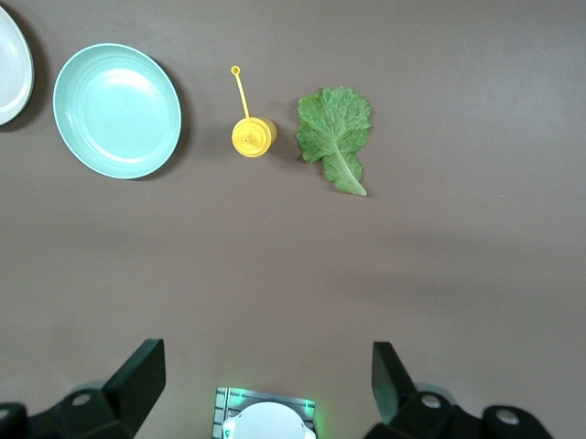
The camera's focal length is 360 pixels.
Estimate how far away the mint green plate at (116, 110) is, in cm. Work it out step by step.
Actual size ≈ 20.0 cm
Edges: (67, 61), (166, 160)
Apparent size = sqrt((166 - 67)^2 + (160 - 61)^2) = 140 px
Distance = focal length * actual size / apparent size = 360 * 20.0 / 140 = 51.4 cm
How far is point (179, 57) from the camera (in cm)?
53.6
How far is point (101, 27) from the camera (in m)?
0.530
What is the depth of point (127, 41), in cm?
53.4
